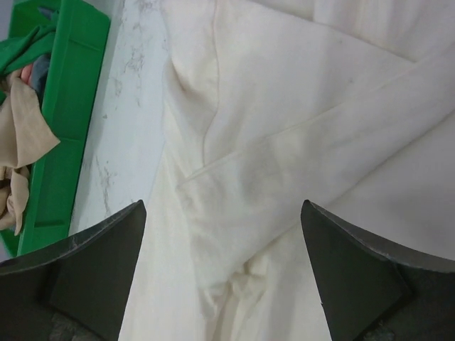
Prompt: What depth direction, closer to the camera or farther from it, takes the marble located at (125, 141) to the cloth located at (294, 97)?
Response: closer

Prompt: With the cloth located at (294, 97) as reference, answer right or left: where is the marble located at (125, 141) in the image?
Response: left

